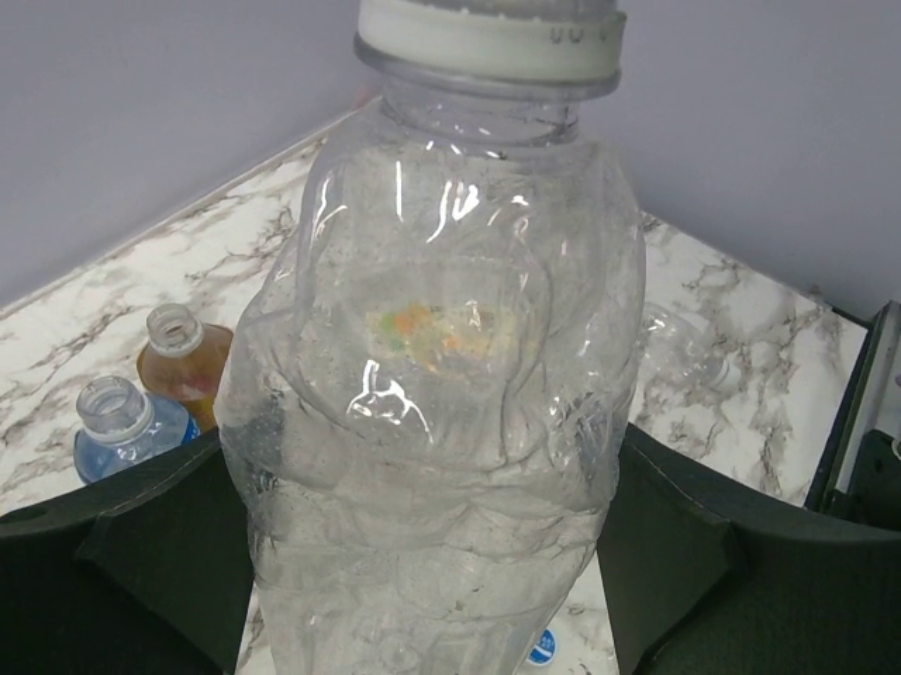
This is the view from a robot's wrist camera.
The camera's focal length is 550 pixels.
- object length the small plain bottle @ (680, 355): 11.3 centimetres
